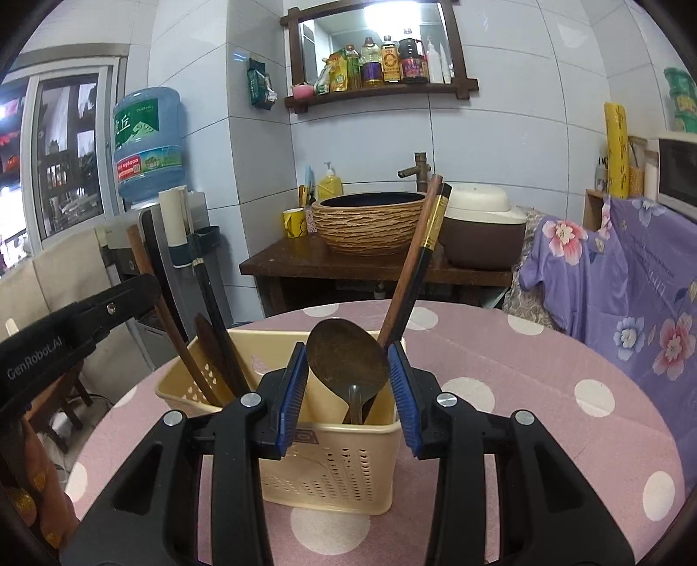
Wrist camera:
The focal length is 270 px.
From where the picture was taken, the pink polka-dot cloth located at (545, 392) is about 0.24m away.
From the lens, point (185, 125) is about 0.70m away.
The dark metal spoon located at (347, 359) and point (182, 137) differ in depth, and the closer of them is the dark metal spoon located at (347, 359).
The estimated depth of point (440, 76) from the camera is 0.70m.
